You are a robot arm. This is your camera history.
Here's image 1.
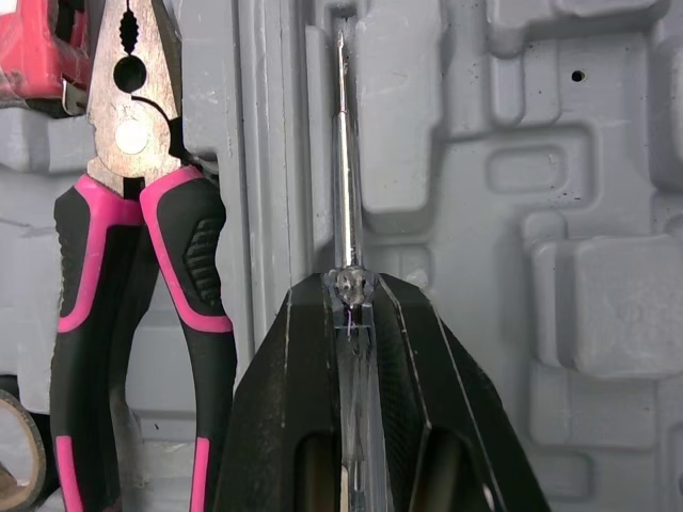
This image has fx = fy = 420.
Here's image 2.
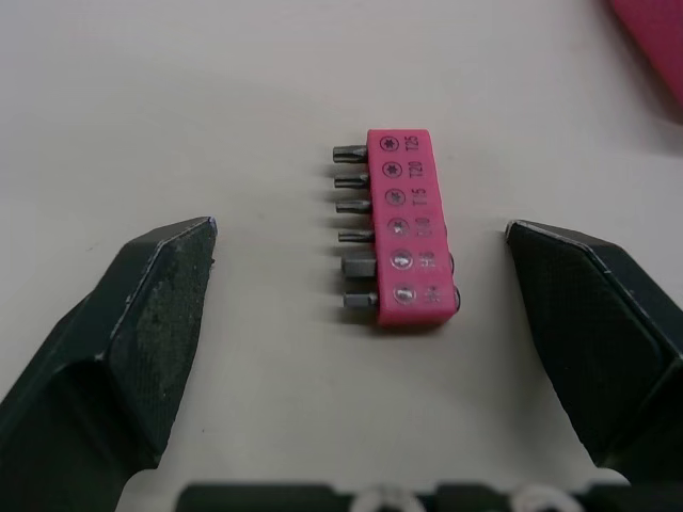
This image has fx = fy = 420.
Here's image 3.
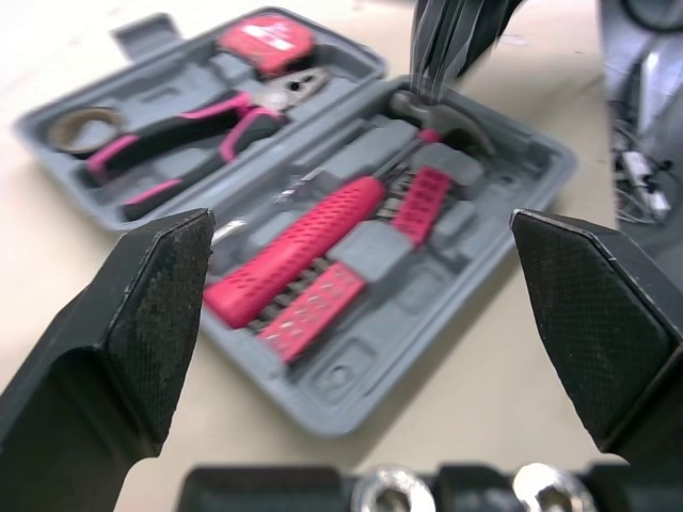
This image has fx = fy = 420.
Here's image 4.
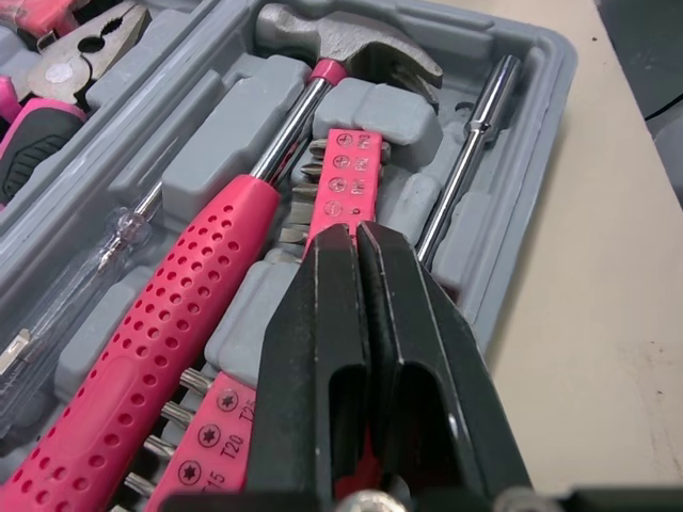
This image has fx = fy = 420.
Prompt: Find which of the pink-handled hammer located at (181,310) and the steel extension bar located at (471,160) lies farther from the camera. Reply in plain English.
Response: The steel extension bar, by depth.

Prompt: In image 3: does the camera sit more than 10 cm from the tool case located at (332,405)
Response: yes

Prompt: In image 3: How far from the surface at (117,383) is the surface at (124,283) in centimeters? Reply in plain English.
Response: Best guess: 1.4 cm.

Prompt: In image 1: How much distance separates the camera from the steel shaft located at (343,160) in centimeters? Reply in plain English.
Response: I'd estimate 10.6 cm.

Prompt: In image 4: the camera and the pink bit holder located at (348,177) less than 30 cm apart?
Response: yes

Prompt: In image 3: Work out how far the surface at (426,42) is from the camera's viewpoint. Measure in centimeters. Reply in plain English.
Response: Estimated at 18.4 cm.

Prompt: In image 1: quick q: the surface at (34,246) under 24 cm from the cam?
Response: yes

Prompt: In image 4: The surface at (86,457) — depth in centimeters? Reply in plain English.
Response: It's 8.9 cm away.

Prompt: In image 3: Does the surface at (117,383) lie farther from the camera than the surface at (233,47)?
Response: no

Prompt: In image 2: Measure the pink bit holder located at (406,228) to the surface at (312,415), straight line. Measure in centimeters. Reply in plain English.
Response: Approximately 4.3 cm.

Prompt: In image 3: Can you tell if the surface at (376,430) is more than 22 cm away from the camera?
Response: no

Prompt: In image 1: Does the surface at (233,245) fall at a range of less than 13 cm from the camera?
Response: yes

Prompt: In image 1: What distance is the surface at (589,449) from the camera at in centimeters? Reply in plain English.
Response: About 10.9 cm.

